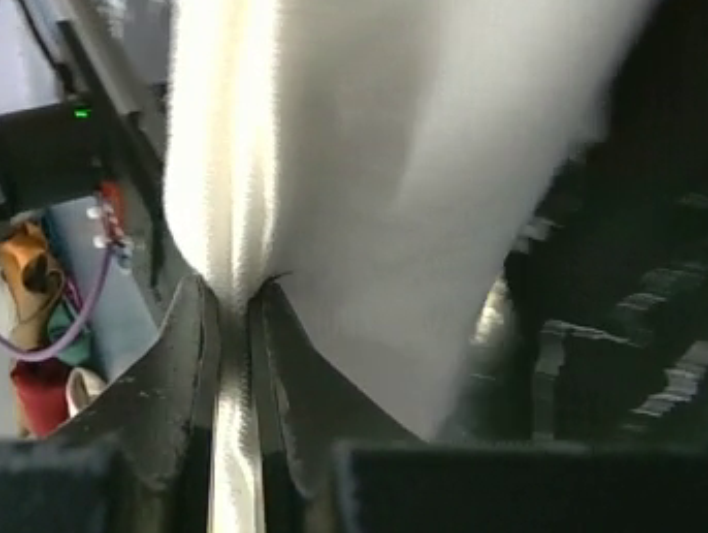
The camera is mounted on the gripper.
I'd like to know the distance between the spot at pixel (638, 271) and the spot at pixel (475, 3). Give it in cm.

6.6cm

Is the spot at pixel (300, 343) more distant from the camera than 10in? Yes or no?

no

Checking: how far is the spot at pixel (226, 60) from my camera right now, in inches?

4.5in

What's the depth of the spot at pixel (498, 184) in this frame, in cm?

12.9cm

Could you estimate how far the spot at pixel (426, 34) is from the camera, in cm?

11.5cm

